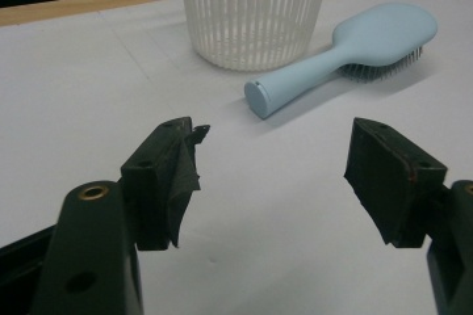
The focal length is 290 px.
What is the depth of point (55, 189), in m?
0.174
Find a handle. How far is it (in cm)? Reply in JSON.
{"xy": [272, 89], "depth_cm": 21.3}
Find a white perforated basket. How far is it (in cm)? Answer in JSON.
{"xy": [250, 34], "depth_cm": 23.6}
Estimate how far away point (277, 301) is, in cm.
14.3
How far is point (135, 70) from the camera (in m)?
0.261
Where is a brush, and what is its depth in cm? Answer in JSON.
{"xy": [380, 37], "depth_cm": 25.8}
